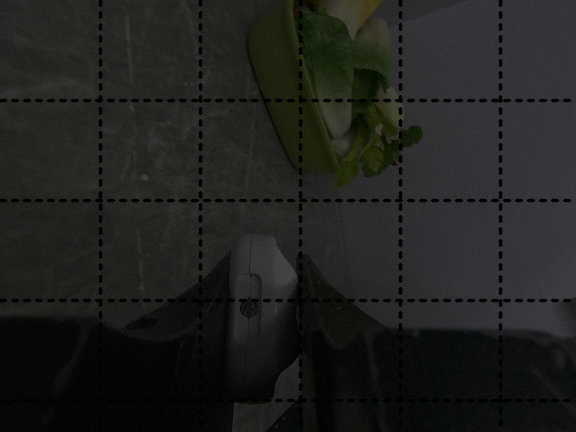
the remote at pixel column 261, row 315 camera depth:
4 inches
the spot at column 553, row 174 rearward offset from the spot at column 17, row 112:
19 inches
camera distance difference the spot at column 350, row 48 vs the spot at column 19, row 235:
10 inches
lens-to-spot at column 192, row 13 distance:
15 inches
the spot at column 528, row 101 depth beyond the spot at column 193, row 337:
25 inches
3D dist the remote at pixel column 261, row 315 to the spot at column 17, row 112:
8 inches
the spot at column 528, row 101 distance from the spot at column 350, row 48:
19 inches
